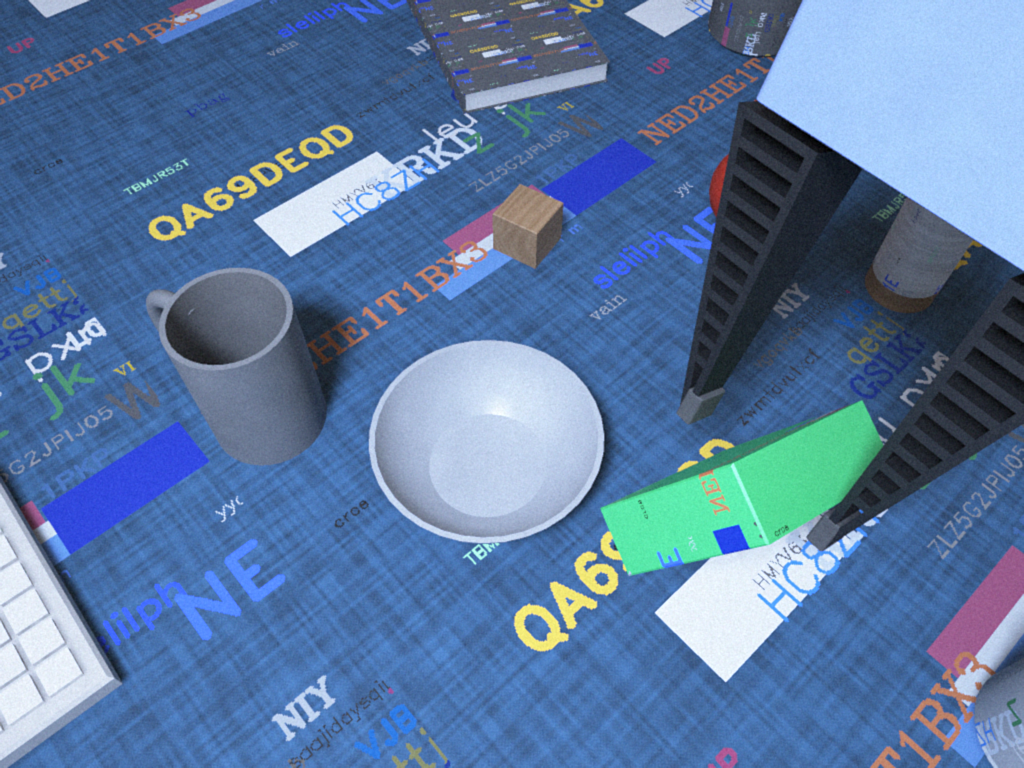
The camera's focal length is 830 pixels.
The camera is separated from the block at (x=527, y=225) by 52.8 cm.
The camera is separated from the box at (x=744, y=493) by 27.7 cm.
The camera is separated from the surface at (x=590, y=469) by 42.9 cm.
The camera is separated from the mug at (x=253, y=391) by 41.0 cm.
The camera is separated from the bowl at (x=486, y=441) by 47.2 cm.
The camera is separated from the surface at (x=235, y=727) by 38.9 cm.
